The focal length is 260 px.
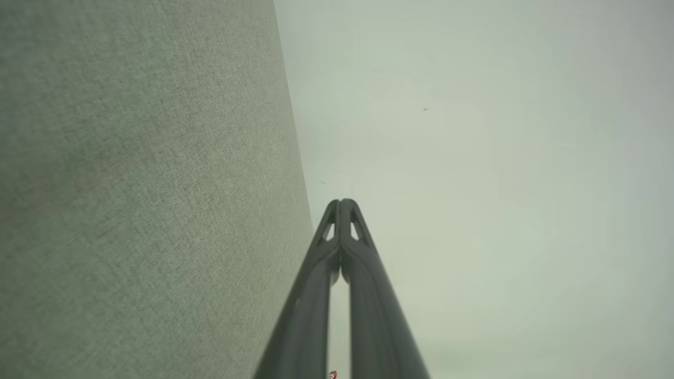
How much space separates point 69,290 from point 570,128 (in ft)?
2.163

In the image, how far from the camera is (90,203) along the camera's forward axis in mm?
121

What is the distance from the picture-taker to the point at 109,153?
130 mm

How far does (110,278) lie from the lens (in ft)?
0.428

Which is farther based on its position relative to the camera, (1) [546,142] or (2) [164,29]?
(1) [546,142]

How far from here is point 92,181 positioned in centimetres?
12.2

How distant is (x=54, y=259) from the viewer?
10.6 centimetres

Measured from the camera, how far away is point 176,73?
17.3cm

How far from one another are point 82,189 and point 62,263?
1.38 inches

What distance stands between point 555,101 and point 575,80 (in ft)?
0.142

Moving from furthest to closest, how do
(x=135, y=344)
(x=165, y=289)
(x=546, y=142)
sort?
1. (x=546, y=142)
2. (x=165, y=289)
3. (x=135, y=344)

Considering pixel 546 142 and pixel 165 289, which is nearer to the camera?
pixel 165 289

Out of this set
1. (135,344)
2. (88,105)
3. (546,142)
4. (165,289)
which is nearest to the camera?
(88,105)

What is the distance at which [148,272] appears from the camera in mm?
152

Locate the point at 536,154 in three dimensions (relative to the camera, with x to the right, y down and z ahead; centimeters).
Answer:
(37.1, -8.7, 47.0)

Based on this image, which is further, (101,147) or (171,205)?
(171,205)

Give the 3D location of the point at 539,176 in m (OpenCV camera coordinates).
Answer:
(0.391, -0.047, 0.488)

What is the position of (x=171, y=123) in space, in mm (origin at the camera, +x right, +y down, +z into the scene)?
(-113, -52, 170)

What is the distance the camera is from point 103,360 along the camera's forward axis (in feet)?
0.410

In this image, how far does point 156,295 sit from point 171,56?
15.9 cm

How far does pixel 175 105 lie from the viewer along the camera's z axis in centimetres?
17.3

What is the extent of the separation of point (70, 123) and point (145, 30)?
0.080m

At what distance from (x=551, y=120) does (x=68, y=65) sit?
1.997 ft
